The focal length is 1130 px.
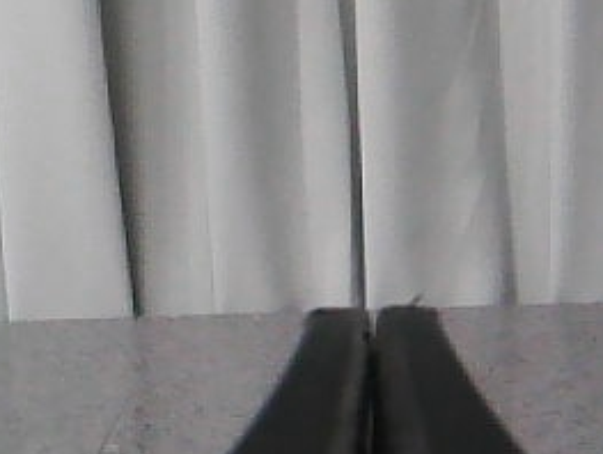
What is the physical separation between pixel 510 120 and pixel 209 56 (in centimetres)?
22.0

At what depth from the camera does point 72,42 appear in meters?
0.790

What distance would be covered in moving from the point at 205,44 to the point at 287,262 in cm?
17.1

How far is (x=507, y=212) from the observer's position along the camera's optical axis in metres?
0.825

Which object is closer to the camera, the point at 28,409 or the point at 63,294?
the point at 28,409

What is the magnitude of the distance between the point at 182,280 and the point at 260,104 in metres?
0.145

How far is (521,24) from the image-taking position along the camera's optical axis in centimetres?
78.3

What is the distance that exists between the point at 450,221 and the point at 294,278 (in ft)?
0.397

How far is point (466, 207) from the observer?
2.693 ft

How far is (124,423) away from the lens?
27.87 inches

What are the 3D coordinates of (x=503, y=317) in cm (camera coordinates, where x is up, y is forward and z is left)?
(-6.4, 81.5, -14.4)

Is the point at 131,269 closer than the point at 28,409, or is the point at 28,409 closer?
the point at 28,409

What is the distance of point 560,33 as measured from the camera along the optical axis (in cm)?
76.2

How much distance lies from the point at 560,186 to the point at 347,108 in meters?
0.161

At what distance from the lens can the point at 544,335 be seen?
0.773 metres

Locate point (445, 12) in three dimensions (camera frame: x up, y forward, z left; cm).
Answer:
(15.1, 78.4, -10.1)

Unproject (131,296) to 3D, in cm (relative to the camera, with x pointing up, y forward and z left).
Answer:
(-4.9, 84.7, 12.2)

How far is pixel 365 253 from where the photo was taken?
2.726 feet

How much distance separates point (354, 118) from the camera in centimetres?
81.8

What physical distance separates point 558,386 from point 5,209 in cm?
40.7
